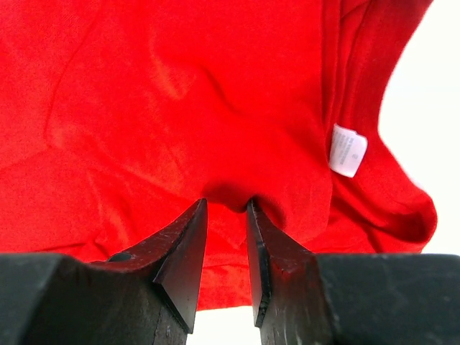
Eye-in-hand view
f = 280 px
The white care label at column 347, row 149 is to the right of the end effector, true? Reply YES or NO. YES
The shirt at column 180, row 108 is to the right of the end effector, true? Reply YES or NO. NO
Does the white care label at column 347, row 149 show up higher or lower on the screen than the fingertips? higher
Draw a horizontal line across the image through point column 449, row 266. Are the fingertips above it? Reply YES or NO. YES
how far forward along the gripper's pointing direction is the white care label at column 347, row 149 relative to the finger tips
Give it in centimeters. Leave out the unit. 3.6
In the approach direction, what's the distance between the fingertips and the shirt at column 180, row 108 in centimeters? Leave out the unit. 4.9
